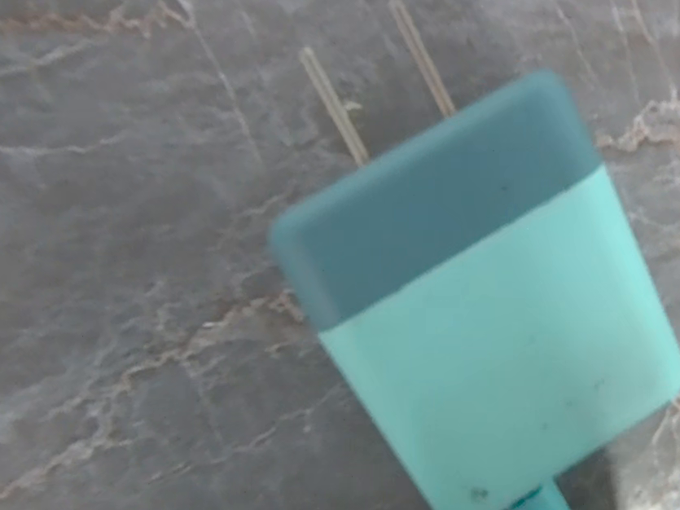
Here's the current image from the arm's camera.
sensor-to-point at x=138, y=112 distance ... 9.8 cm
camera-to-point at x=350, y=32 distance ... 9.2 cm
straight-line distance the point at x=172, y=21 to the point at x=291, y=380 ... 5.5 cm
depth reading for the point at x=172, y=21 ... 9.6 cm
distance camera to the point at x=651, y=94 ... 8.3 cm
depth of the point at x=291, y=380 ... 9.8 cm
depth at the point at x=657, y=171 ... 8.4 cm
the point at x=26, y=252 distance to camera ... 10.3 cm
